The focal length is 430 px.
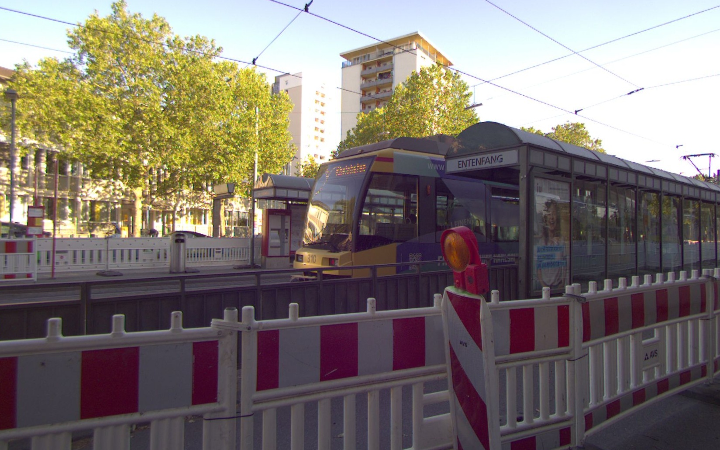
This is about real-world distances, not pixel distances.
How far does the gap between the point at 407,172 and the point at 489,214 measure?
2.58 m

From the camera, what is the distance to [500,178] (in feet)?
29.7

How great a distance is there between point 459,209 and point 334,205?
9.35 ft

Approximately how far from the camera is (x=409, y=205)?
8358 mm

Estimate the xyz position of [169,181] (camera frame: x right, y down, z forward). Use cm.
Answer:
(-1560, -339, 3470)

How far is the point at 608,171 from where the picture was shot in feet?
28.2

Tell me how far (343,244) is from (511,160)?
3136 mm

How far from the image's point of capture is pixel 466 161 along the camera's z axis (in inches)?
298

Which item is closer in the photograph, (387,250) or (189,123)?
(387,250)

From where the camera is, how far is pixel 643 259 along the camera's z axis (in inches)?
139

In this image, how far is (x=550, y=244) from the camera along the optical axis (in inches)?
285

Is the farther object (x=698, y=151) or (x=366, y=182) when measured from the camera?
(x=698, y=151)

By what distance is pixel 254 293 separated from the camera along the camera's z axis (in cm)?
942

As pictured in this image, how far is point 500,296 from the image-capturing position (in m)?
6.48

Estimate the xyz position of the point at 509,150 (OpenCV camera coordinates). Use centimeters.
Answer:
(237, -114, 690)

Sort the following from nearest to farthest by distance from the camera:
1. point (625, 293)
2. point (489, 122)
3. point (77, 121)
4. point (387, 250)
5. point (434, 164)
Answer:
point (625, 293) → point (489, 122) → point (387, 250) → point (434, 164) → point (77, 121)

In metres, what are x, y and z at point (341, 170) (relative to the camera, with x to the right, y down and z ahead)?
(-0.36, -1.02, 8.38)

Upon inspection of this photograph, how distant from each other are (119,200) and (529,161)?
137 ft

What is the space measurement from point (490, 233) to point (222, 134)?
26.0 m

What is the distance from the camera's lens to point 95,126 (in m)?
26.0

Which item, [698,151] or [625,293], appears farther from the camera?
[698,151]

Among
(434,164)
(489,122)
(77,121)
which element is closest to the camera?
(489,122)

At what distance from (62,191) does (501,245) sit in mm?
38191
